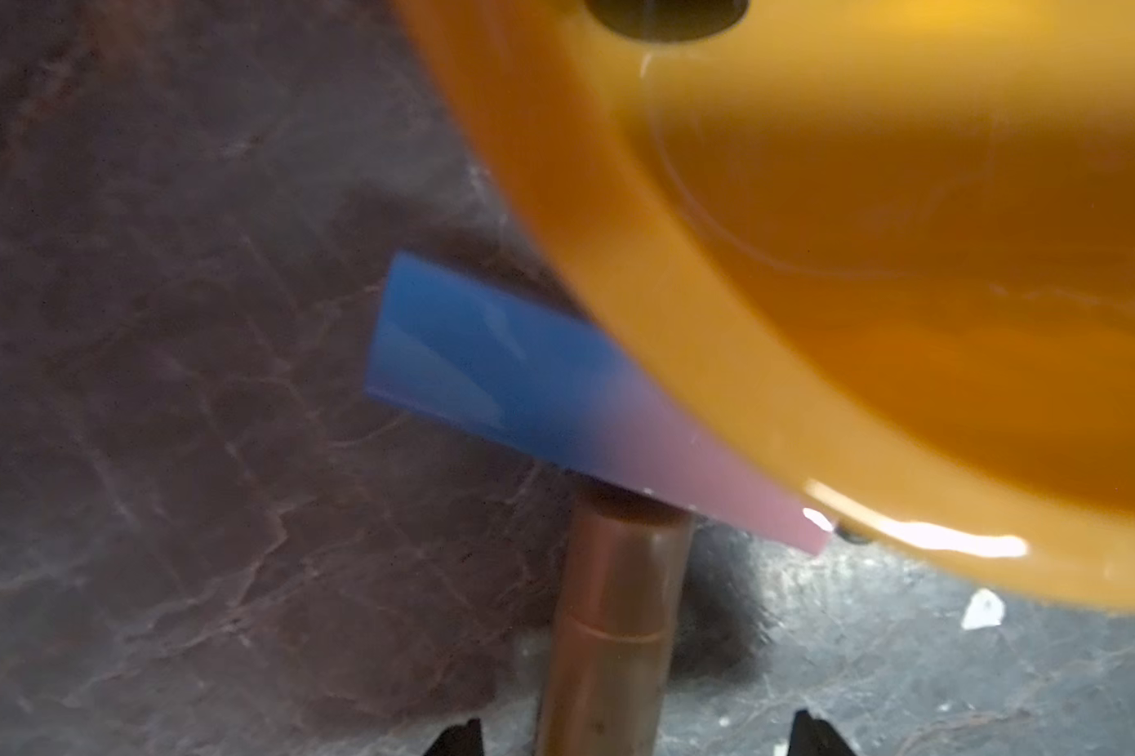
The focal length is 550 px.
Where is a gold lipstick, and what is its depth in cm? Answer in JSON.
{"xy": [615, 631], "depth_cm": 8.5}
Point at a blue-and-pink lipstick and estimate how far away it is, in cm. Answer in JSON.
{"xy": [505, 359], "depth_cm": 7.3}
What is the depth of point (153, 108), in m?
0.081
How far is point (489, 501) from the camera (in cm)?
9.8
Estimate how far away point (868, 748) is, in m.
0.116
